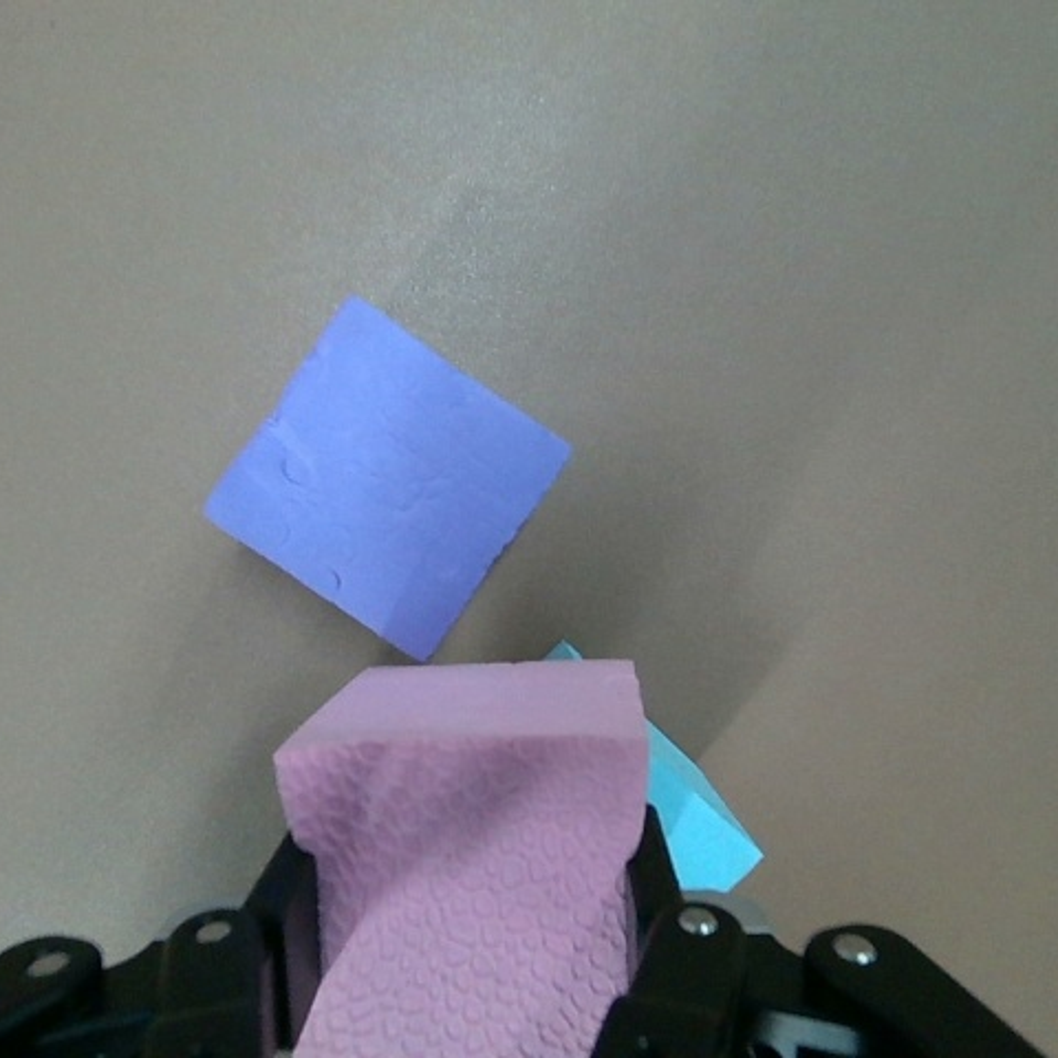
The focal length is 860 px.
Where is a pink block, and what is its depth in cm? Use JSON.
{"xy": [463, 799], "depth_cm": 13.6}
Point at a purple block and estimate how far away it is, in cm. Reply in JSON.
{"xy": [389, 479], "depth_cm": 18.7}
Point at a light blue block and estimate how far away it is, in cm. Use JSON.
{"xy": [713, 847], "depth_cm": 20.4}
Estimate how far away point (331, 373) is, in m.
0.183
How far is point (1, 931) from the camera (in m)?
0.244
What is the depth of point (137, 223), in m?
0.229
